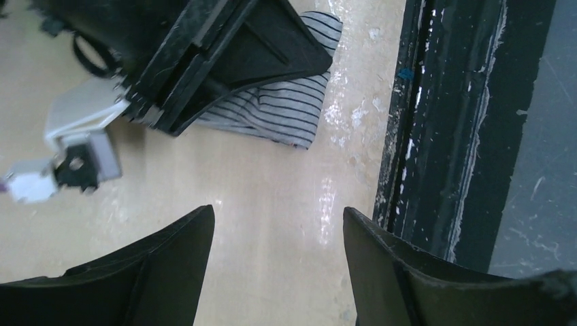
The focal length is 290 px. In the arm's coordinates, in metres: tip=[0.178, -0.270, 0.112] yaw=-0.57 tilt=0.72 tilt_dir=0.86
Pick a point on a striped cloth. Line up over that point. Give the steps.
Striped cloth: at (271, 112)
Spot straight below the gripper: (267, 178)
Offset right in the picture: about 0.001 m
Offset up in the picture: about 0.054 m
Picture right, in the arm's axes = (cos(yaw), sin(yaw)) = (cos(-0.57), sin(-0.57)) = (0.842, -0.540)
Picture up, in the arm's axes = (-sin(yaw), cos(yaw)) = (0.540, 0.842)
Move = offset right * picture right + offset up * picture up = 0.001 * (0.842, -0.540) + 0.054 * (0.540, 0.842) = (0.030, 0.045) m
Goal = tip + move = (0.178, -0.270) + (0.030, 0.045) = (0.208, -0.225) m
Distance to move = sqrt(0.030^2 + 0.045^2) = 0.054 m
Already lined up (within 0.02 m)? 0.054 >= 0.02, so no
